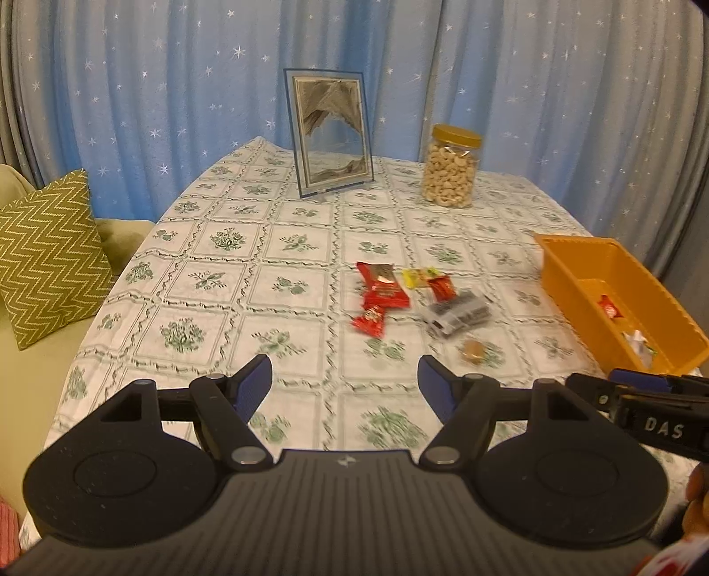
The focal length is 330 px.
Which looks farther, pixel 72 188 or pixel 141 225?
pixel 141 225

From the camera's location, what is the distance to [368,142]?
23.13 inches

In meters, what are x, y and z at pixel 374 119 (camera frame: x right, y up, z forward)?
(0.070, 0.403, 0.762)

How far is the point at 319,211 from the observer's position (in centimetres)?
51.1

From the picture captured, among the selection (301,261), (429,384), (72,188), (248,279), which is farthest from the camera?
(72,188)

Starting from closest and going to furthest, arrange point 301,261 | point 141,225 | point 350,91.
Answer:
point 301,261
point 350,91
point 141,225

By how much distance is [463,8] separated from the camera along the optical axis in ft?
1.876

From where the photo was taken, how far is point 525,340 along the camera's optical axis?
326 mm

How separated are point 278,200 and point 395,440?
42.4 centimetres

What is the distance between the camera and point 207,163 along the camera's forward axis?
0.841m

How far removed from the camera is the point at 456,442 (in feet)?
0.211

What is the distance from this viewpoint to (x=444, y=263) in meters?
0.431

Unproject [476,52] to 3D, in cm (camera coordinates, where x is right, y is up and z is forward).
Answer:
(34.6, 60.4, 67.7)

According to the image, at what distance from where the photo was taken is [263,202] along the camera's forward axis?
20.76 inches

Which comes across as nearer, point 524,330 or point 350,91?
point 524,330

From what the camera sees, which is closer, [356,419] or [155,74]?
[356,419]

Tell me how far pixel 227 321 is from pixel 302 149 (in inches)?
12.36

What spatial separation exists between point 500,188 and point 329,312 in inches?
22.87

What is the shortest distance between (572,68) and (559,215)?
54.1 centimetres

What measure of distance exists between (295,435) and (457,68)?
2.834ft

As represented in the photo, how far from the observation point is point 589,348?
1.024 ft

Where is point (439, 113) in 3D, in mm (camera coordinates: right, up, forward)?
(242, 432, 756)

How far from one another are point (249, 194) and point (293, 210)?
106 mm
